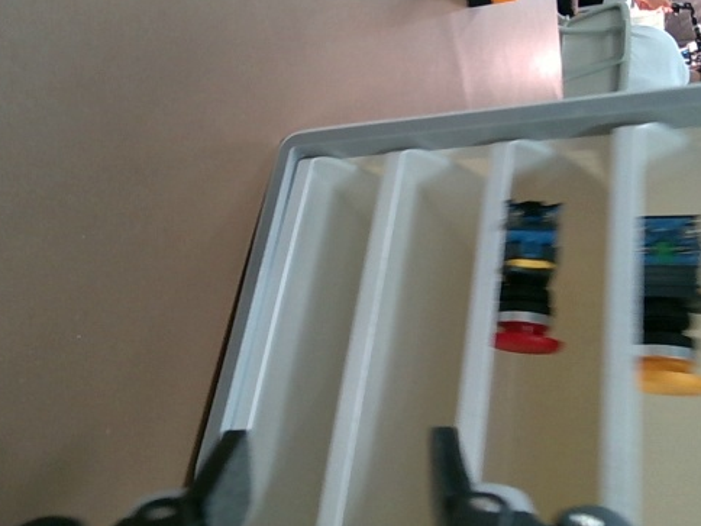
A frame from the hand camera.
Out of the surface at (497,394) and the surface at (232,504), the one further from the camera is the surface at (497,394).
Out of the surface at (354,78) and the surface at (164,163), the one further from the camera is the surface at (354,78).
Out of the surface at (51,383) and the surface at (511,19), the one further from the camera is the surface at (511,19).
The camera depth at the surface at (371,458) is 0.293 m.
